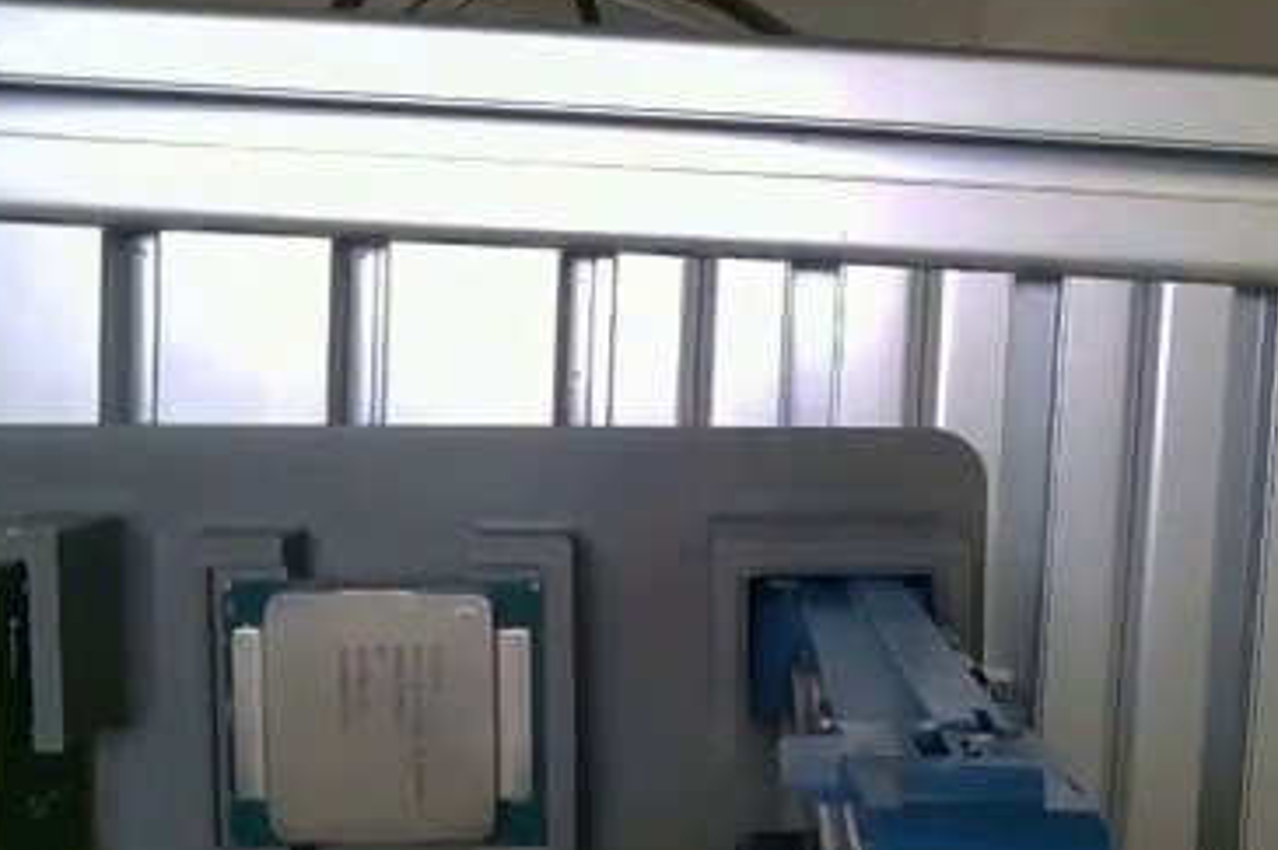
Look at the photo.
Check whether the width of the square silver chip is under 5 centimeters. Return a boolean.
True
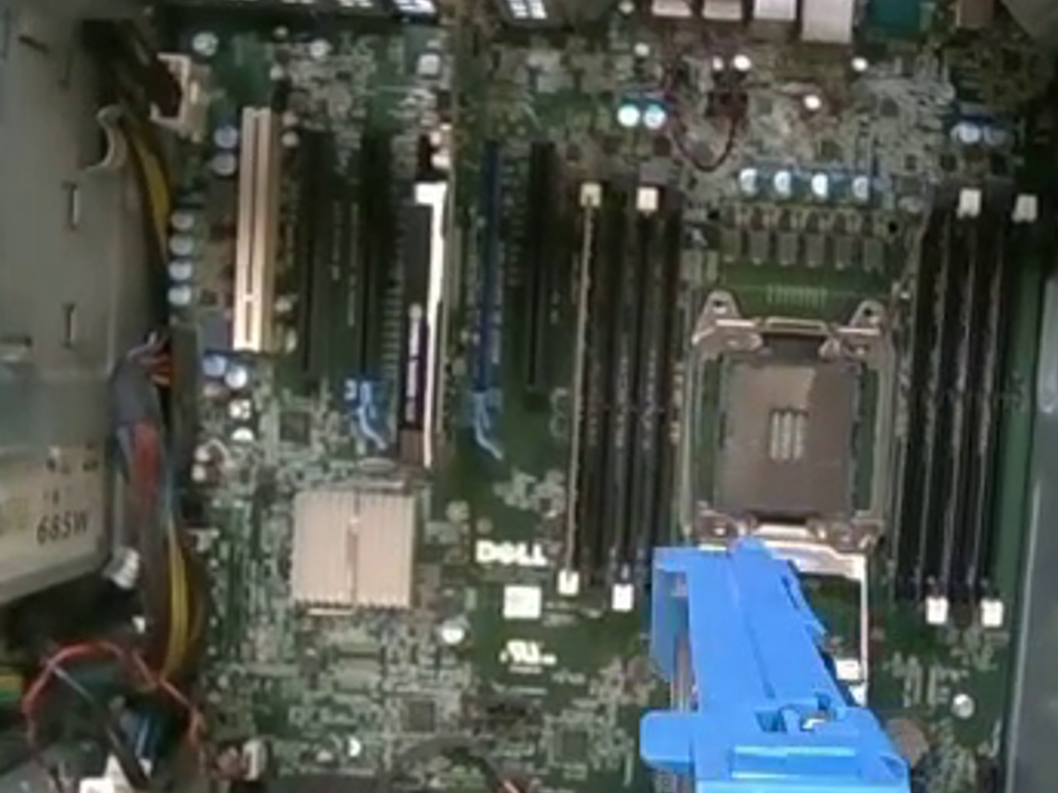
Check whether the width of the square chip located at <791, 401> is under 3.8 centimeters. Return a boolean.
False
